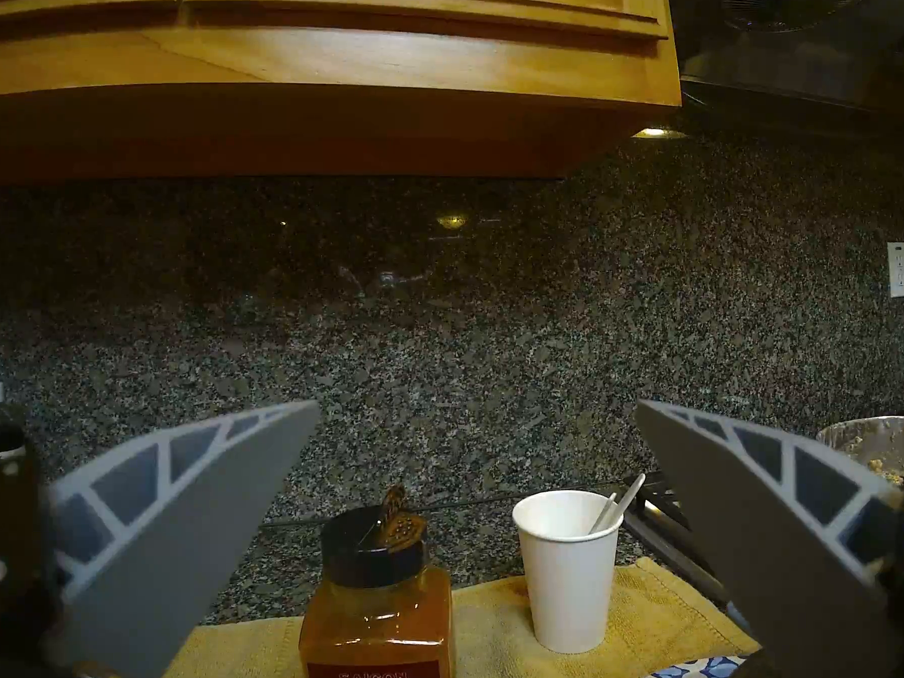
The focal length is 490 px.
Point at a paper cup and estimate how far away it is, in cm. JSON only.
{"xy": [567, 560], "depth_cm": 34.2}
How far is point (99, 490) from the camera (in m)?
0.063
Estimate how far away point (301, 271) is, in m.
0.625
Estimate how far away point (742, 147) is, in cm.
80.3
